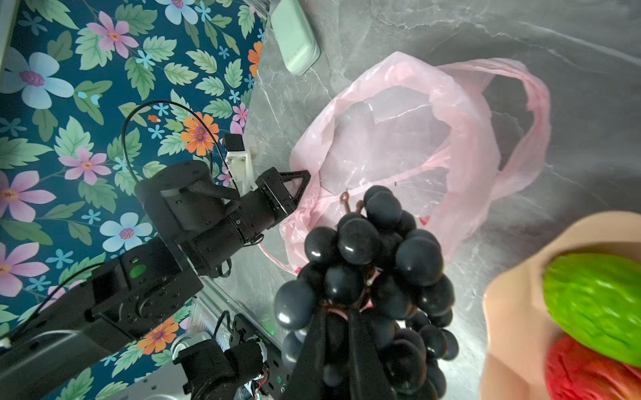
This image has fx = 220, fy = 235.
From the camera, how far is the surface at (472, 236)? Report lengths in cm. 27.5 cm
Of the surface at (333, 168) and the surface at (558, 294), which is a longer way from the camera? the surface at (333, 168)
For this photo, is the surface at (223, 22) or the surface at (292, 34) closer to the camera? the surface at (292, 34)
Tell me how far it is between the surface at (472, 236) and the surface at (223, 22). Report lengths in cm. 73.4 cm
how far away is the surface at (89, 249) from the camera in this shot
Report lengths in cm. 47.4 cm
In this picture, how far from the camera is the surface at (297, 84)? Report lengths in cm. 49.8 cm
